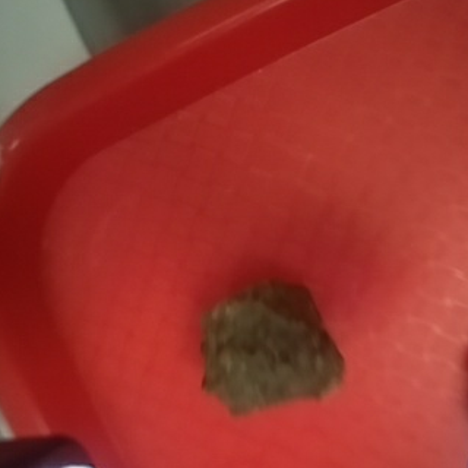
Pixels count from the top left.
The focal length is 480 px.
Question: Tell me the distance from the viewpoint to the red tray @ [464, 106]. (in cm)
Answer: Roughly 12.9 cm from the viewpoint.

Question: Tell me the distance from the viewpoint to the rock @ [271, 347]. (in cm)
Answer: Roughly 11.2 cm from the viewpoint.

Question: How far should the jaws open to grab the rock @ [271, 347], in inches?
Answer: Around 1.2 in, I'd say.

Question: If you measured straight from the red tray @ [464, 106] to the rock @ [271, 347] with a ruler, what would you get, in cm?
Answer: About 8.2 cm, straight-line.

